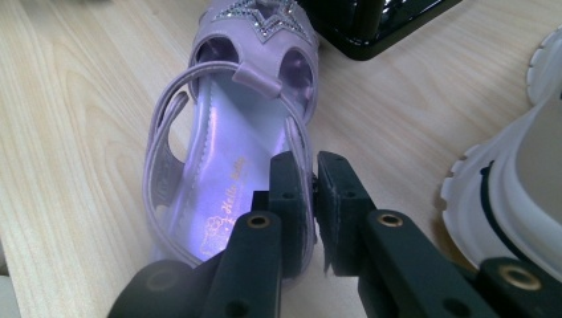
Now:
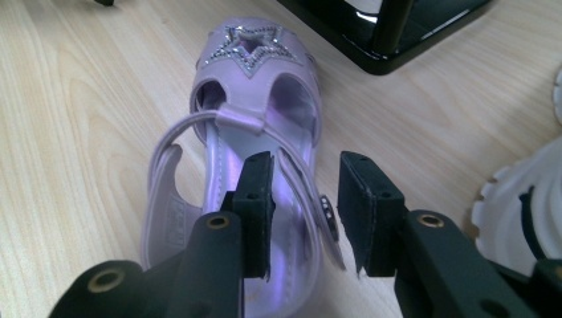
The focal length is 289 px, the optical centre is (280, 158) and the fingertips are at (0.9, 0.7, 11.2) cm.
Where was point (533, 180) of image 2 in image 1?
[493, 156]
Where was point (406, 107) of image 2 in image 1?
[385, 91]
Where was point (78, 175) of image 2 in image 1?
[78, 162]
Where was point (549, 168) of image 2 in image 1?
[507, 144]
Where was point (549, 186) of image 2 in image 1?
[505, 159]
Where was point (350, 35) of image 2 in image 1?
[333, 22]
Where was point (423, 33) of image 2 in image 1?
[404, 18]
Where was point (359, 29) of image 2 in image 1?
[342, 16]
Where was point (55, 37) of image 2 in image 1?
[50, 31]
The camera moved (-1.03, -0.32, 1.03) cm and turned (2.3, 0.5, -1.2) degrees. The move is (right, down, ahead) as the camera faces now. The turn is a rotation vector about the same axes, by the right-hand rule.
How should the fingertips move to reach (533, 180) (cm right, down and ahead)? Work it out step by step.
Match in image 1: (493, 156)
Lens distortion: small
Without the rotation = (493, 156) rotated by (-2.3, -0.5, 1.2) degrees = (489, 172)
Disparity in x = 489 − 533 = -44 px
Pixels from centre = 489 − 280 = 209 px
Depth = (focal length × move right − pixels from centre × move ahead) ÷ disparity = (289 × (-1.03) − 209 × 1.03) ÷ (-44) = (-297.67 − 215.27) ÷ (-44) = -512.94 ÷ (-44) = 11.7 cm
Right of the camera ≈ 10.4 cm
Down from the camera ≈ 0.9 cm
Offset = (right, down, depth) − fingertips = (10.4, 0.9, 11.7) − (0.9, 0.7, 11.2) = (9.5, 0.2, 0.5) cm
Would closing now pinch that exact spot? no
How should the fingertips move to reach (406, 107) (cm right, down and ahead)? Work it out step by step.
Match in image 1: (385, 91)
Lens distortion: small
Without the rotation = (385, 91) rotated by (-2.3, -0.5, 1.2) degrees = (383, 105)
Disparity in x = 383 − 406 = -23 px
Pixels from centre = 383 − 280 = 103 px
Depth = (focal length × move right − pixels from centre × move ahead) ÷ disparity = (289 × (-1.03) − 103 × 1.03) ÷ (-23) = (-297.67 − 106.09) ÷ (-23) = -403.76 ÷ (-23) = 17.6 cm
Right of the camera = (x − centre x) × depth ÷ focal length = (406 − 280) × 17.6 ÷ 289 = 7.7 cm
Down from the camera = (y − centre y) × depth ÷ focal length = (107 − 158) × 17.6 ÷ 289 = -3.1 cm
Offset = (right, down, depth) − fingertips = (7.7, -3.1, 17.6) − (0.9, 0.7, 11.2) = (6.8, -3.8, 6.4) cm
Would closing now pinch that exact spot? no
